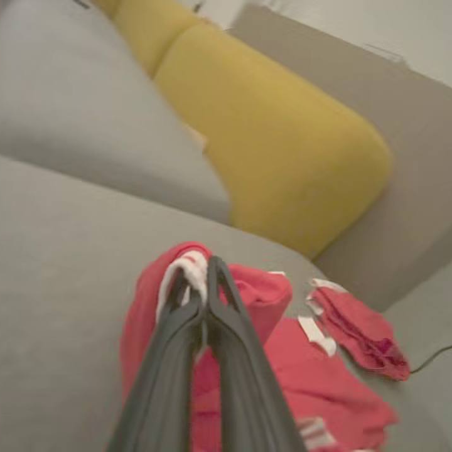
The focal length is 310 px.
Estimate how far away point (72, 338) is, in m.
0.204
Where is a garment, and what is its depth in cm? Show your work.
Pixel: (360, 328)
Endpoints: (312, 280), (407, 378)
Size in the image = √((407 - 312)² + (378 - 280)²) = 136 px
Actual size ≈ 20.8 cm
Distance from the camera = focal length × actual size / size in the image = 310 × 20.8 / 136 = 47.4 cm
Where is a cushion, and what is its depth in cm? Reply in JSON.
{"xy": [298, 154], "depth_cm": 73.9}
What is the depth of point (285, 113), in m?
0.799
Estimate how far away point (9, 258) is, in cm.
21.9
